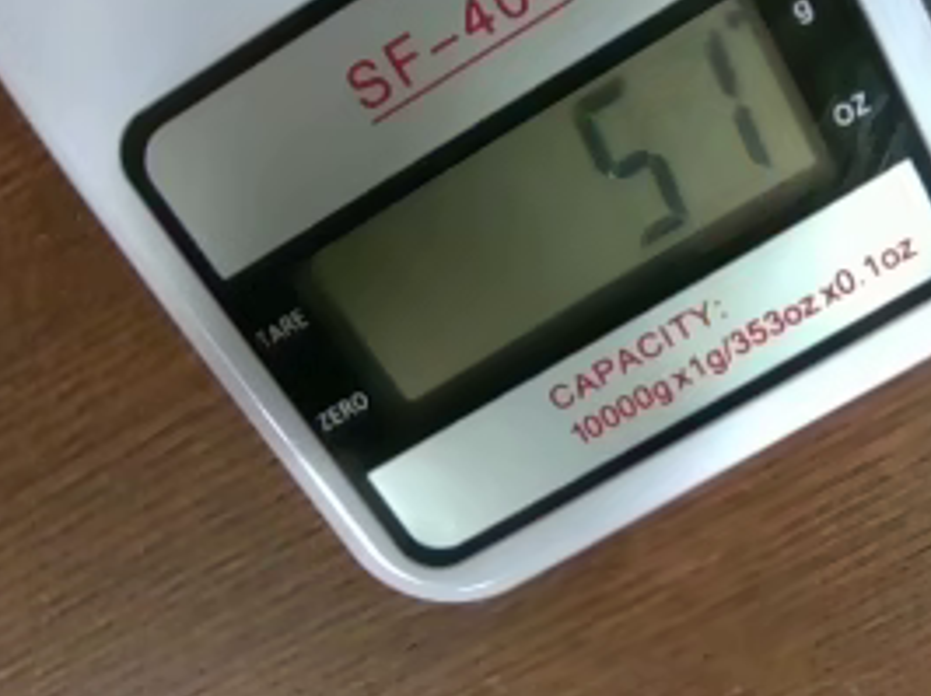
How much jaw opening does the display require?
0.7 inches

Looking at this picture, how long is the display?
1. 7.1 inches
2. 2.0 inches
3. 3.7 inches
2

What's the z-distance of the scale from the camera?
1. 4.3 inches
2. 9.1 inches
1

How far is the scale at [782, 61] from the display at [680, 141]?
0.5 inches

